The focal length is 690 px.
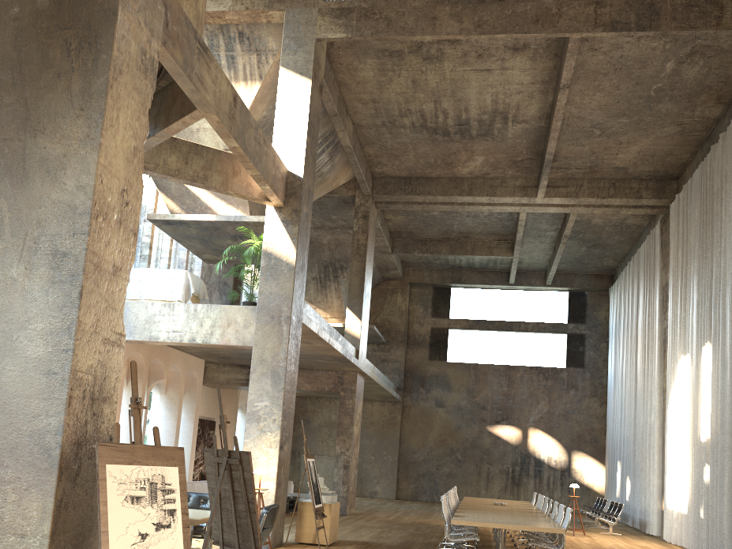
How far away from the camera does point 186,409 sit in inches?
714

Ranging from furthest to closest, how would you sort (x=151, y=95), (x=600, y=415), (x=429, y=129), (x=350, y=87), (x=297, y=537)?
(x=600, y=415) > (x=429, y=129) > (x=350, y=87) > (x=297, y=537) > (x=151, y=95)

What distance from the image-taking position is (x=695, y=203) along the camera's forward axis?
16.2 m

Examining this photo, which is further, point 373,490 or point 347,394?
point 373,490

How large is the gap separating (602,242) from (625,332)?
316 centimetres

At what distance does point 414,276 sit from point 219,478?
22623 millimetres

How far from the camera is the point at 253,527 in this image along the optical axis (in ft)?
20.1

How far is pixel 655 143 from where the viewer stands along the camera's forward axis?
660 inches

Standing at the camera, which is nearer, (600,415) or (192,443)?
(192,443)

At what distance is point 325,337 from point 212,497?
7707mm

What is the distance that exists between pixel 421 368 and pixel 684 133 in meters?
14.4

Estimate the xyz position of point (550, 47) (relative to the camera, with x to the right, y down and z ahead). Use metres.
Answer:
(3.45, -4.19, 13.54)

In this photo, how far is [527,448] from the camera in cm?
2629

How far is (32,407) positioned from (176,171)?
728 cm

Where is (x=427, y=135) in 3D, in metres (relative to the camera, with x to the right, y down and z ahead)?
(1.49, -3.31, 17.34)

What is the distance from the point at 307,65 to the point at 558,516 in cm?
885

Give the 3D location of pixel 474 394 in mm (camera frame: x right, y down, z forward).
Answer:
(4341, 4756, 27186)

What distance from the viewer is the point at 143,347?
15.4 metres

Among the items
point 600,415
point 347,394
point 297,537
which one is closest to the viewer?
point 297,537

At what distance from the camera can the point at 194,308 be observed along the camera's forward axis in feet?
40.5

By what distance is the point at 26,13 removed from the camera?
5309mm

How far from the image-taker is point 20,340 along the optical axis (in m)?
4.64

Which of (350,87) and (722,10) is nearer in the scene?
(722,10)
